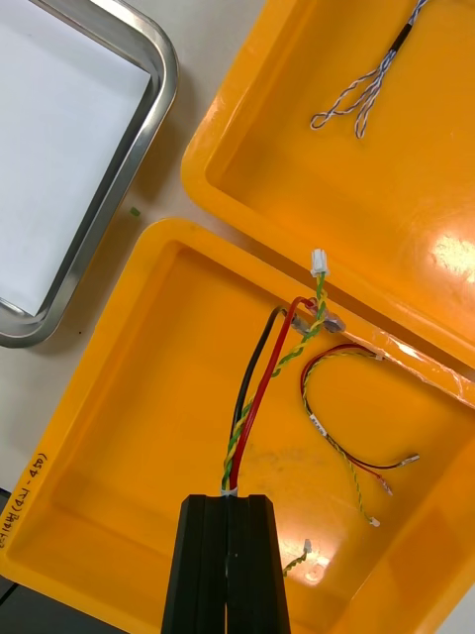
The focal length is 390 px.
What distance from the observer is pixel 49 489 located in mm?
338

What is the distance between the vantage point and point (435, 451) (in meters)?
0.345

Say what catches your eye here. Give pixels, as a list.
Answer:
- cable (260, 387)

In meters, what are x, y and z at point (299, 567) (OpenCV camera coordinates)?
(0.067, 0.239, 0.370)

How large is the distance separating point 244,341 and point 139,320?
0.089 meters

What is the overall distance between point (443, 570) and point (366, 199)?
30.0cm

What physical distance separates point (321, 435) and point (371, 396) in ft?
0.181

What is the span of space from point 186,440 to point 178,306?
0.393 feet

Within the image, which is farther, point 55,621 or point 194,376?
point 55,621

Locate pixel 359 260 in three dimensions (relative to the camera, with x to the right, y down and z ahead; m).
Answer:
(0.104, -0.045, 0.311)

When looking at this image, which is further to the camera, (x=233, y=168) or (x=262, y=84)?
(x=233, y=168)

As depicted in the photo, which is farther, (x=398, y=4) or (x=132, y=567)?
(x=132, y=567)

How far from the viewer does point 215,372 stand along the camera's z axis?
333 mm

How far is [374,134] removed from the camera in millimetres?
292

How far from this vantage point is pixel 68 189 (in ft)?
0.999

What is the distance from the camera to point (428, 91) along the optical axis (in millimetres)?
285

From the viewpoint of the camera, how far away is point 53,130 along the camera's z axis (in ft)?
0.969

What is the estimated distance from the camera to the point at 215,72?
0.949ft
